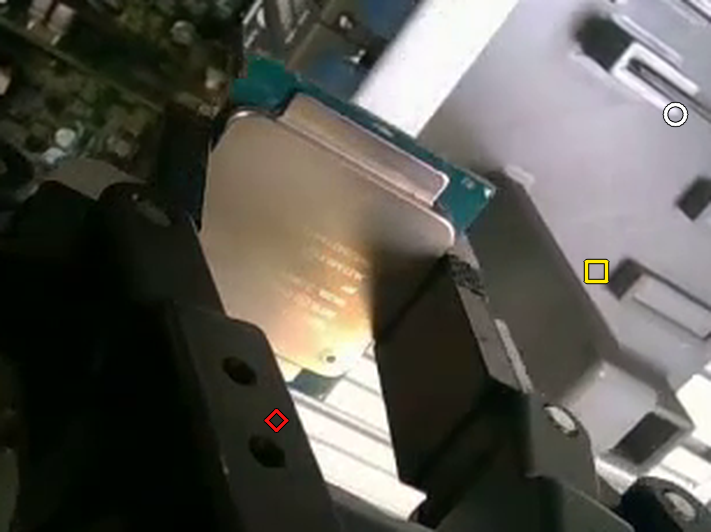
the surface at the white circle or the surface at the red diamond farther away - the surface at the white circle
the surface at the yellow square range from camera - 0.422m
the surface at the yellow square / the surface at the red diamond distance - 0.359m
